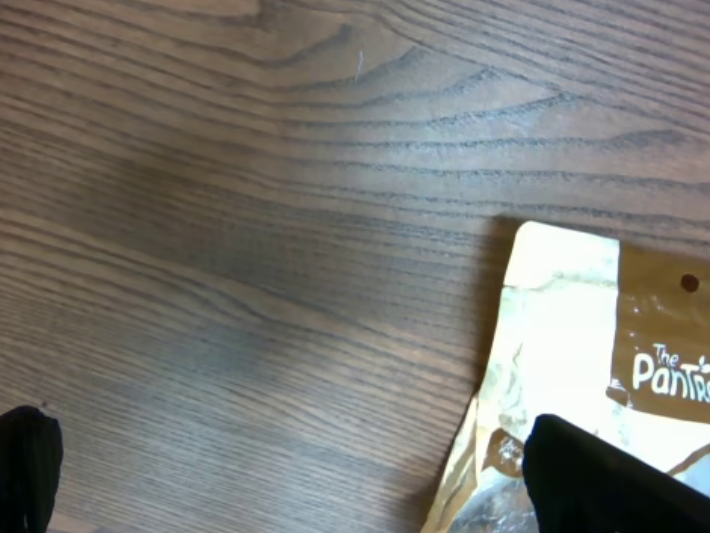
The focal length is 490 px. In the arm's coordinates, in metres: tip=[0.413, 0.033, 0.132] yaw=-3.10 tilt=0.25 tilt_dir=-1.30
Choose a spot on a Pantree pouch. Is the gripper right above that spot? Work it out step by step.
Pantree pouch: at (626, 352)
Going straight down, the gripper lands at: (304, 271)
Error right in the image ~ 0.127 m
Error up in the image ~ -0.020 m
Image right, in the arm's axes = (cos(yaw), sin(yaw)) = (cos(-3.10), sin(-3.10)) = (-0.999, -0.042)
Image up, in the arm's axes = (-sin(yaw), cos(yaw)) = (0.042, -0.999)
Move = error right * image right + error up * image up = 0.127 * (-0.999, -0.042) + (-0.020) * (0.042, -0.999) = (-0.128, 0.015) m
Goal = tip + move = (0.413, 0.033) + (-0.128, 0.015) = (0.285, 0.048) m
Length of the move = sqrt((-0.128)**2 + 0.015**2) = 0.129 m
Lined up (within 0.02 m)? 0.129 >= 0.02, so no
